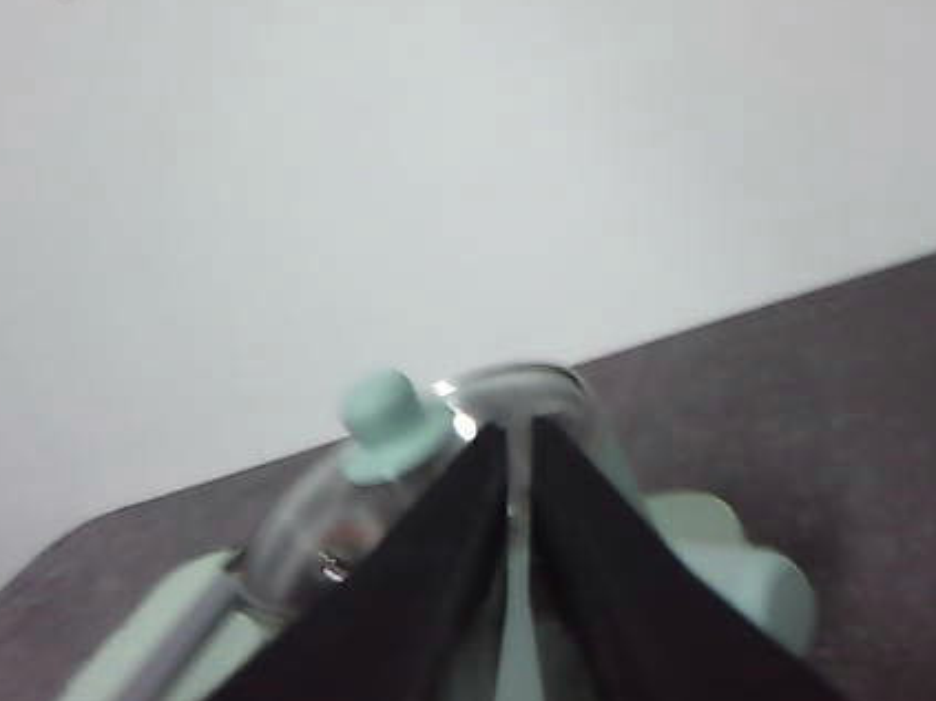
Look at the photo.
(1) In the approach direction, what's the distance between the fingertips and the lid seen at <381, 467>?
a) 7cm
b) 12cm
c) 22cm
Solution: c
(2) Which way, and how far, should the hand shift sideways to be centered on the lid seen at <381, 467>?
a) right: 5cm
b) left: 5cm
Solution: b
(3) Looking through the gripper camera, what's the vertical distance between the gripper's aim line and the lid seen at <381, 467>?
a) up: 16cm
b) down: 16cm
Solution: b
